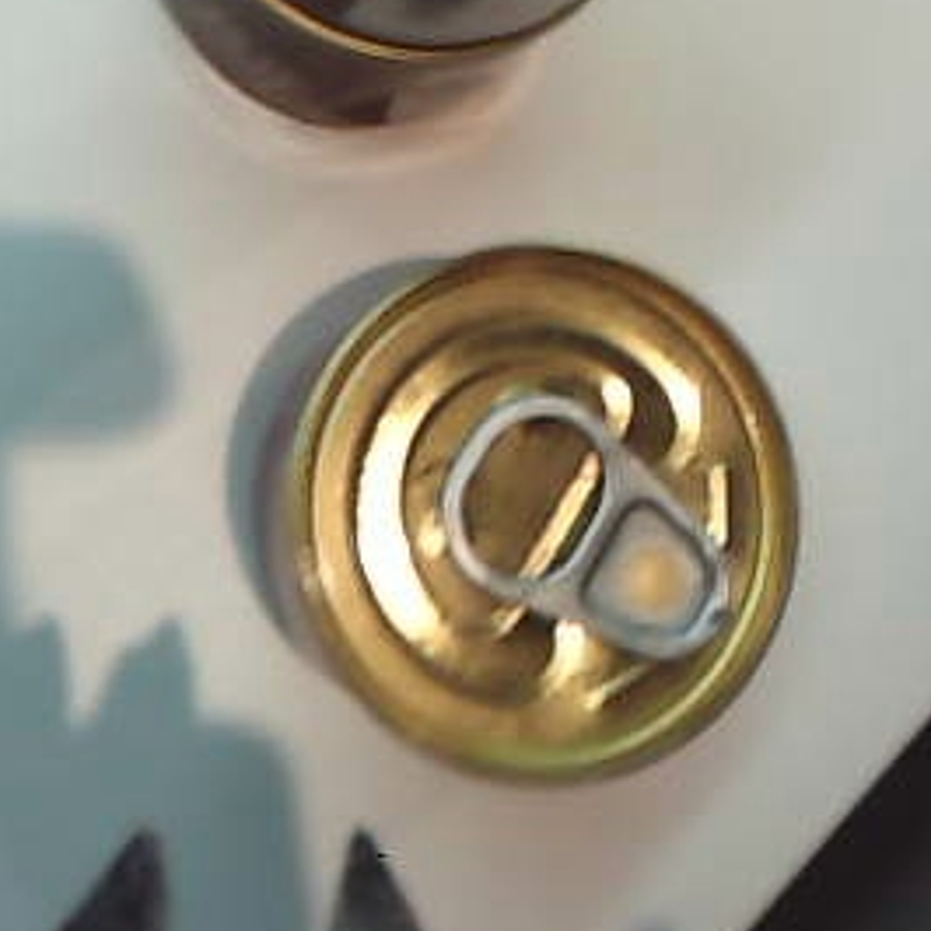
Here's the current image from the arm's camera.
estimated width of the single can at <551, 512> - 5 centimetres.
the single can at <551, 512> depth from viewpoint - 16 centimetres.
